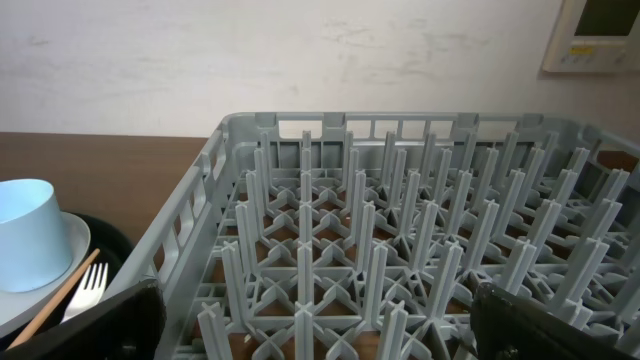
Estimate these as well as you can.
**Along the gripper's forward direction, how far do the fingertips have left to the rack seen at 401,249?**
About 21.0cm along the axis.

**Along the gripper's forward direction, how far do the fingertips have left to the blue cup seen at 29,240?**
About 14.3cm along the axis.

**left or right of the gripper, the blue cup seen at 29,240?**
Should be left.

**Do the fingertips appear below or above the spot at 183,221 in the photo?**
In the photo, the fingertips are below the spot at 183,221.

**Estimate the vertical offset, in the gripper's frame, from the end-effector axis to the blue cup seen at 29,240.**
You'd move 8.3cm down.

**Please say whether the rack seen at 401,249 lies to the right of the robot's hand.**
Yes.

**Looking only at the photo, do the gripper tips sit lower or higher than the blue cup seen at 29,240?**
In the photo, the gripper tips appear lower than the blue cup seen at 29,240.

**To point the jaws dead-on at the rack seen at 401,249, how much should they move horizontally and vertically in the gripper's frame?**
Move the gripper 8.8cm right and 13.9cm down.

